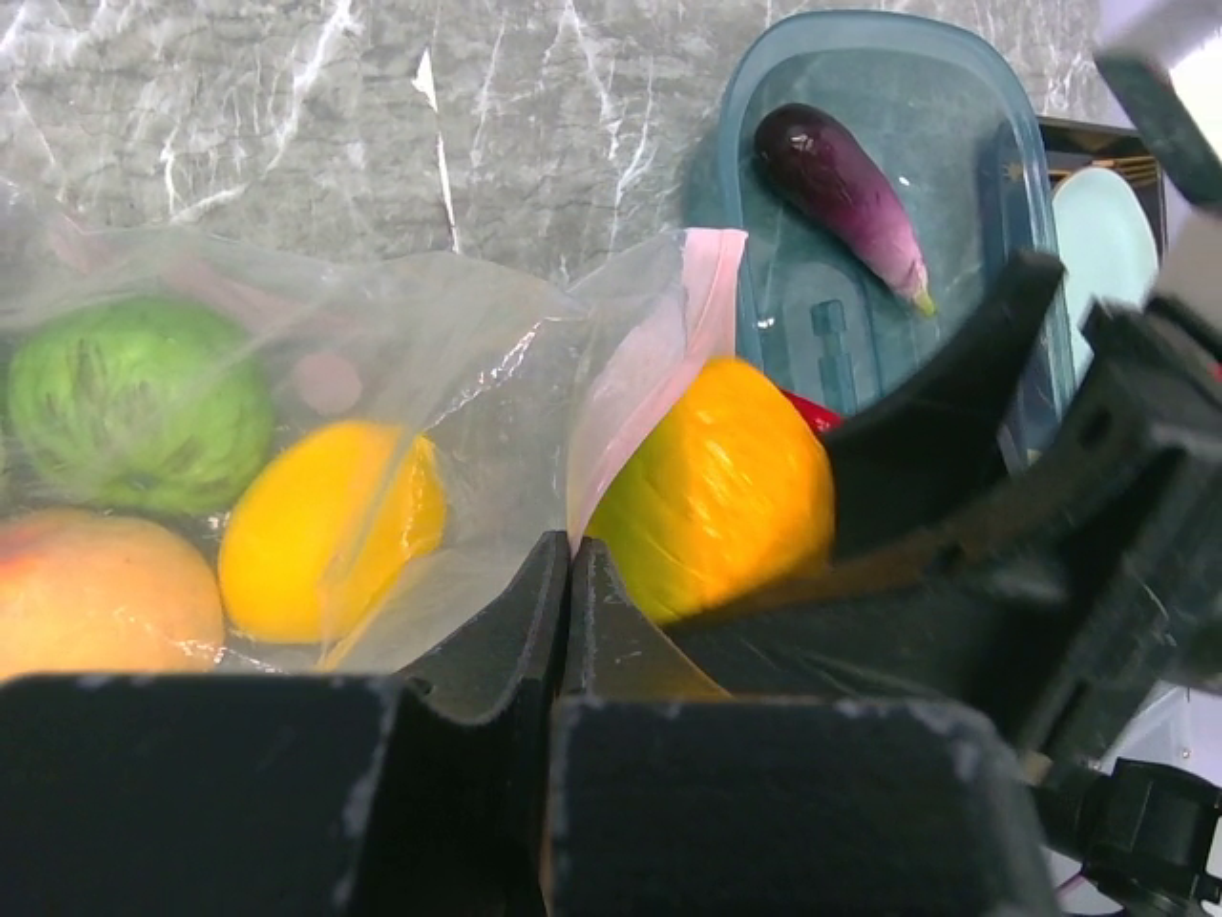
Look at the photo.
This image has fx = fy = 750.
What's the camera depth reading for the yellow lemon near column 327, row 526? The camera is 24.3 cm from the yellow lemon near column 327, row 526.
Need to know the nearer one: the orange near column 96, row 595 or the purple eggplant near column 841, row 191. The orange, it seems.
How broad is the yellow lemon near column 327, row 526? That'd be about 5.7 cm.
real length of the yellow lemon near column 327, row 526? Probably 8.7 cm.
